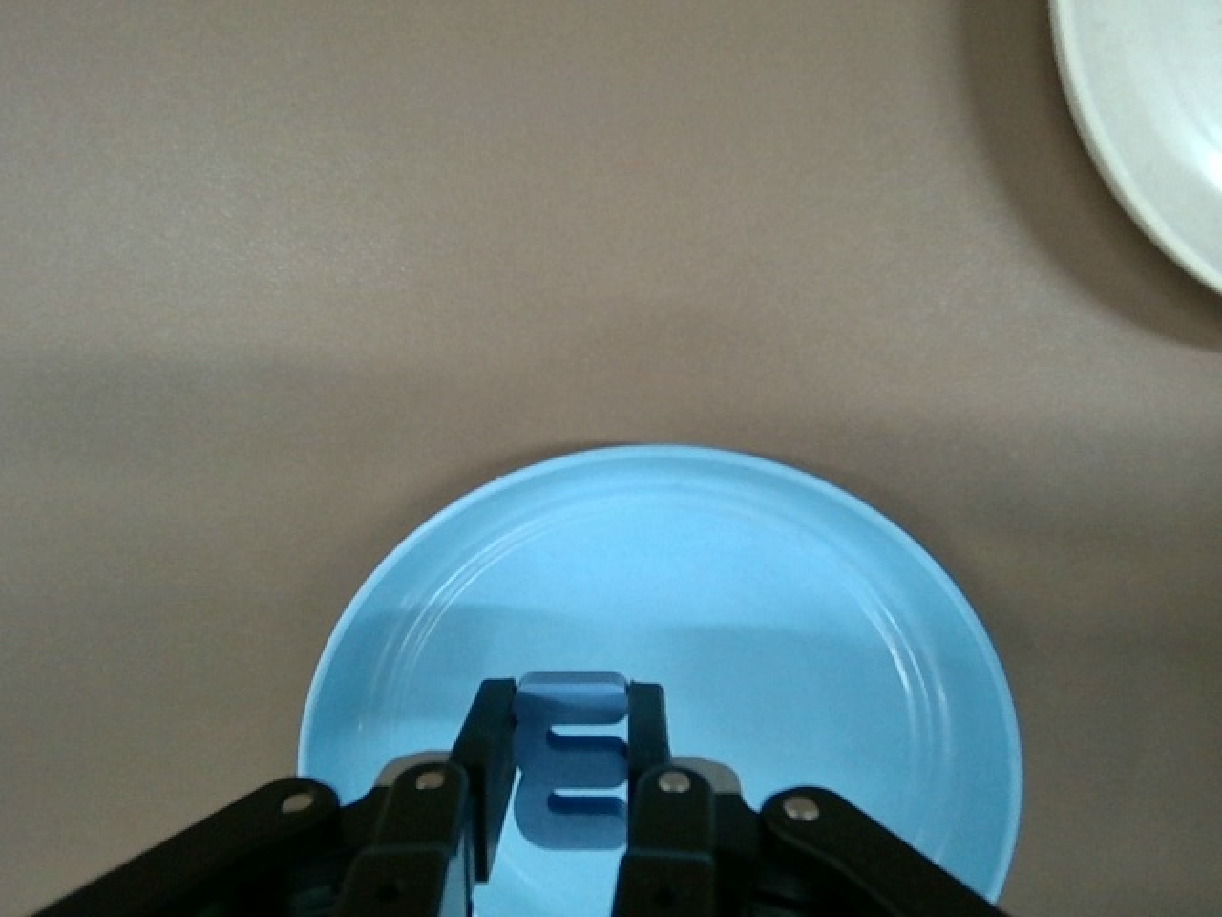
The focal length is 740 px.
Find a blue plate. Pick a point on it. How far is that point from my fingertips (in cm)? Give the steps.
Where the fingertips would meet: at (570, 746), depth ≈ 16.4 cm
Blue plate: at (821, 658), depth ≈ 21.5 cm
Forward = object depth - fingertip depth = 21.5 - 16.4 = 5.1 cm
Right of the fingertips ≈ 7.0 cm
Down from the fingertips ≈ -0.6 cm
Straight-line distance = √(forward² + right² + down²) = √(5.1² + 7.0² + (-0.6)²) = 8.7 cm
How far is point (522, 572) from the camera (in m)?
0.212
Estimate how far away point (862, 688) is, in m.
0.216
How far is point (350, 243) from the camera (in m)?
0.207
